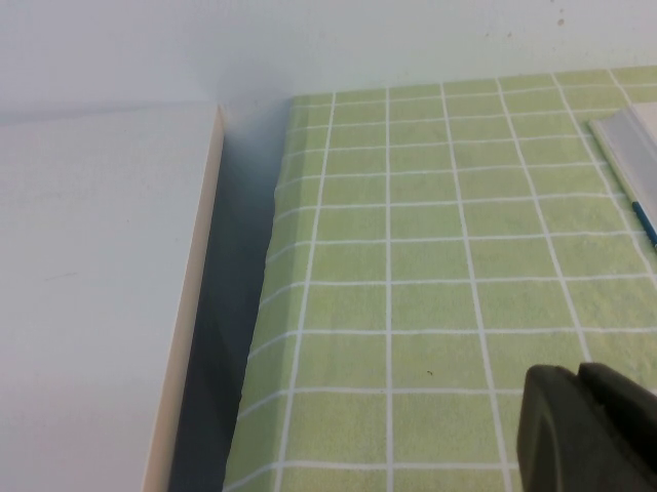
In this photo, of the smooth white panel seen at (97,298) and the surface at (379,459), the more distant one is the smooth white panel seen at (97,298).
The surface at (213,176) appears at a camera distance of 52.3 cm.
In camera coordinates, the surface at (458,474) has a depth of 26.4 cm.
From the lens, the surface at (586,76) is about 54.4 cm away.
Measured from the camera, the surface at (132,235) is 44.9 cm away.
Measured from the camera, the surface at (481,445) is 27.3 cm away.
Seen from the camera, the surface at (630,54) lies at a depth of 55.0 cm.
